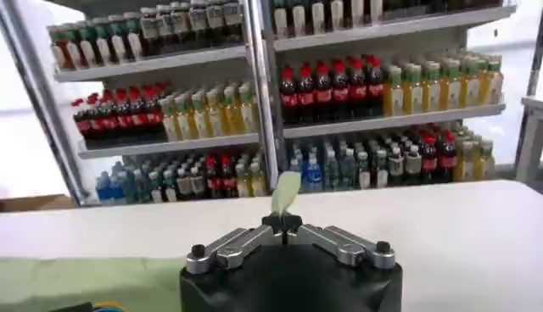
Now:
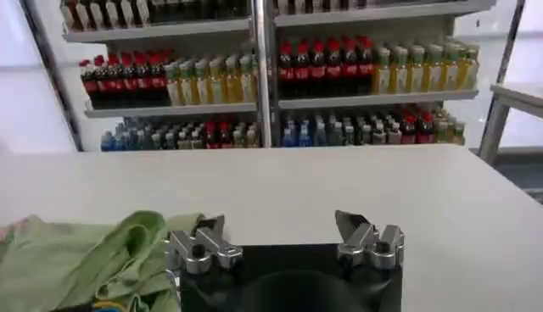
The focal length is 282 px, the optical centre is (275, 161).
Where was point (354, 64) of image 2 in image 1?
[362, 85]
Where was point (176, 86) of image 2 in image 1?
[173, 121]
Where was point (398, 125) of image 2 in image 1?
[416, 147]
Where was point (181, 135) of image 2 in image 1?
[180, 172]
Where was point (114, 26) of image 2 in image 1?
[107, 63]
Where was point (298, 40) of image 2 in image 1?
[300, 63]
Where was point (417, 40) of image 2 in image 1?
[427, 55]
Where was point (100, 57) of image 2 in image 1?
[94, 95]
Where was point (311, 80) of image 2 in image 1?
[317, 105]
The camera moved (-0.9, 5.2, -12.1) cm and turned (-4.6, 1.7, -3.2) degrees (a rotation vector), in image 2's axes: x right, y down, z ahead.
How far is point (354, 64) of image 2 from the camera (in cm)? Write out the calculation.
In image 1: (362, 85)
Lens distortion: small
Without the rotation = (362, 85) rotated by (4.6, -1.7, 3.2) degrees = (360, 66)
Shift in x = 360 - 354 = 6 px, too small to triangulate
Depth ~ 126.0 cm
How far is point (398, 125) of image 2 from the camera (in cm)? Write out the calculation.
In image 1: (416, 147)
Lens distortion: small
Without the rotation = (416, 147) rotated by (4.6, -1.7, 3.2) degrees = (408, 132)
Shift in x = 408 - 398 = 10 px
Pixels from centre = 408 - 275 = 133 px
Depth = (focal length * move right - pixels from centre * move ahead) / shift = (282 * (-0.9) - 133 * (-12.1)) / 10 = (-253.8 - (-1609.3)) / 10 = 1355.5 / 10 = 135.6 cm
